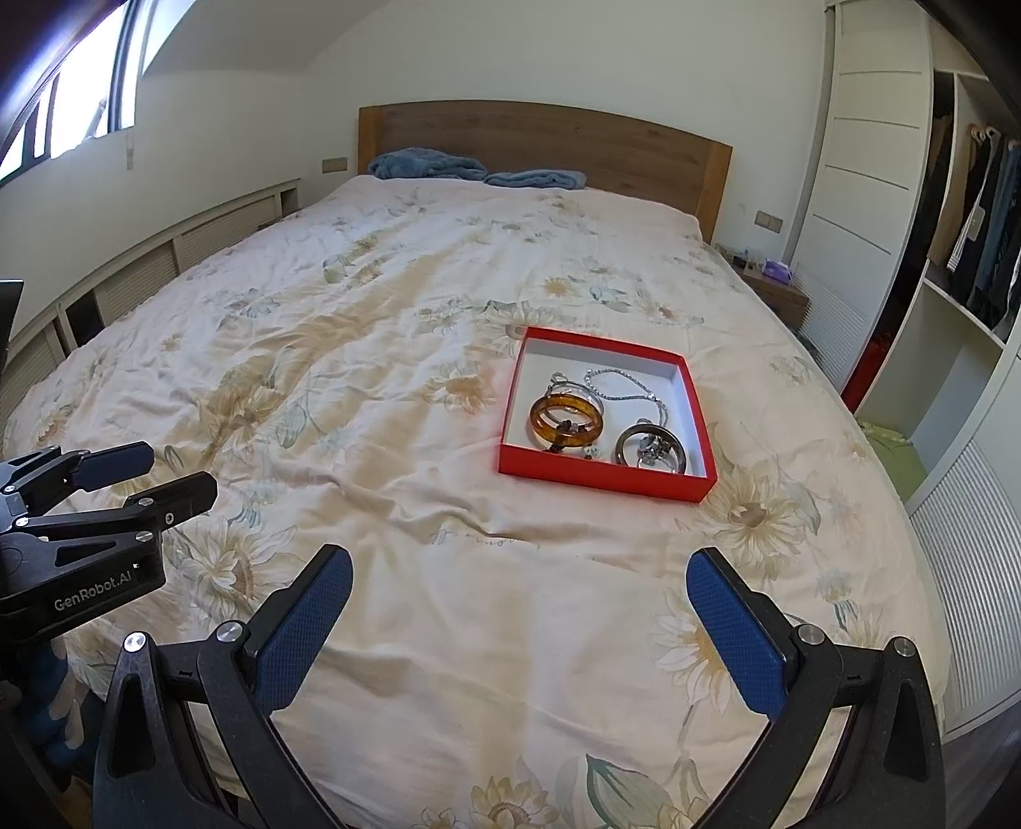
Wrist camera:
In reality, the red box at (x=699, y=491) is 8.6 inches wide.
